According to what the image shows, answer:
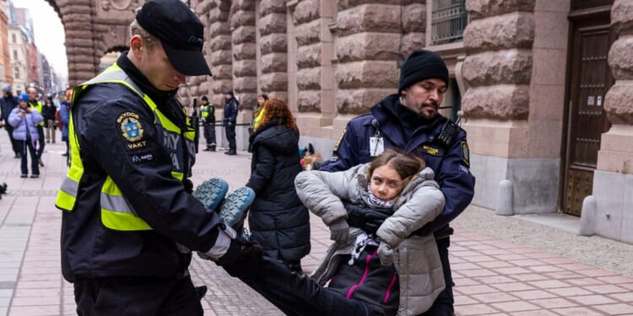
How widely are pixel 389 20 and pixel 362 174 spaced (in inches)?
320

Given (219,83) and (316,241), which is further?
(219,83)

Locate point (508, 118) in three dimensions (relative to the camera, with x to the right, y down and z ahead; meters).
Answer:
(2.60, -0.54, 7.59)

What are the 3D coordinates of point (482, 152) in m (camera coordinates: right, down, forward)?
(2.37, -0.07, 8.00)

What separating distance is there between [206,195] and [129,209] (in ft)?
0.98

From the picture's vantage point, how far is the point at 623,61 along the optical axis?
614 cm

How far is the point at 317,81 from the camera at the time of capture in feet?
41.0

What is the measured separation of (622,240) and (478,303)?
107 inches

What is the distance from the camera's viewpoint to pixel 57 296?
4.51 m

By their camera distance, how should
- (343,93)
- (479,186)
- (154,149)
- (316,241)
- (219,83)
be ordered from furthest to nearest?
1. (219,83)
2. (343,93)
3. (479,186)
4. (316,241)
5. (154,149)

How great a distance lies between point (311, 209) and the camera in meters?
2.51

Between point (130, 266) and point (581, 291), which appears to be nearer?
point (130, 266)

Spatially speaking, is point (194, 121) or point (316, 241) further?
point (316, 241)

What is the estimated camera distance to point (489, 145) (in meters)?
7.83

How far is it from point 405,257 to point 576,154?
612 centimetres

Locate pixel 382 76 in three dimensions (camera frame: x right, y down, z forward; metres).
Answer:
(1.22, -1.51, 10.34)

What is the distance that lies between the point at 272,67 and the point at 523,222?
9088 millimetres

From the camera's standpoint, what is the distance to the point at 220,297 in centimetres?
460

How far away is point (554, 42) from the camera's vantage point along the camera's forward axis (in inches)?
298

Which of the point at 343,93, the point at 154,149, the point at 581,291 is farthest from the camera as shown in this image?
the point at 343,93

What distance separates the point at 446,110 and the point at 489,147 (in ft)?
6.32

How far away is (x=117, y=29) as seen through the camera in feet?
108

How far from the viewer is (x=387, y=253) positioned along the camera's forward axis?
7.63ft
